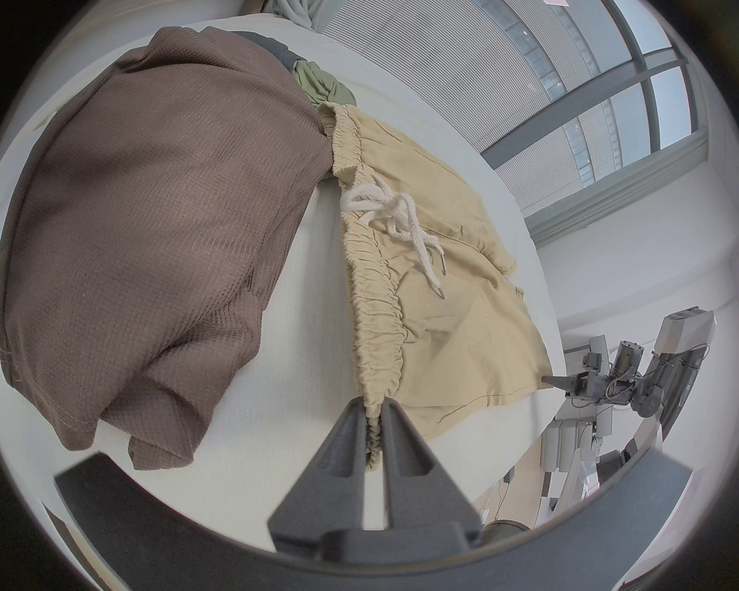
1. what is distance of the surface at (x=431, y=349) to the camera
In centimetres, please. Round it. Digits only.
16
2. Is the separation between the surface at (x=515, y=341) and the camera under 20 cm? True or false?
False.
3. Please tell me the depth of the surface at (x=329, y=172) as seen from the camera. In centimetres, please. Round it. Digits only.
17
